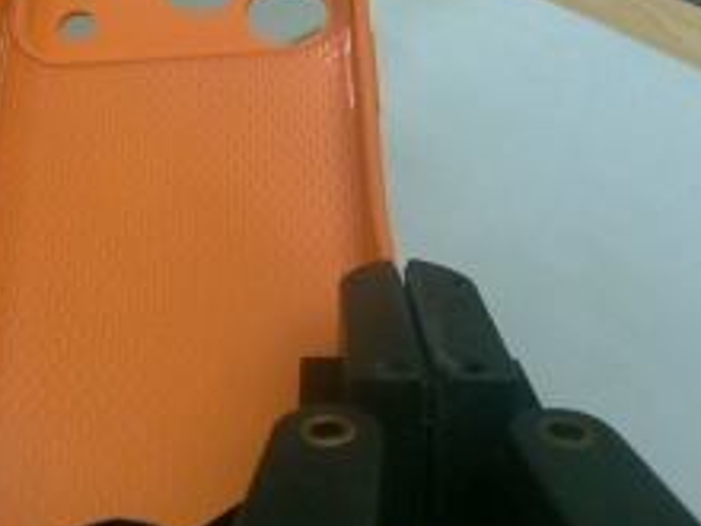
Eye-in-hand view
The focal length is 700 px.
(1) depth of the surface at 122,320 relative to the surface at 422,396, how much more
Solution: Close to 5.4 centimeters.
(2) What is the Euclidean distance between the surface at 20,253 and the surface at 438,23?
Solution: approx 34.3 centimeters
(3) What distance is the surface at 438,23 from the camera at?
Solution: 43.0 centimeters, roughly.
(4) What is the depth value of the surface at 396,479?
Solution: Approximately 7.5 centimeters.
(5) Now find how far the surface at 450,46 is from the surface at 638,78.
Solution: The distance is about 10.7 centimeters.
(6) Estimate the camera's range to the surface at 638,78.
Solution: Close to 39.4 centimeters.
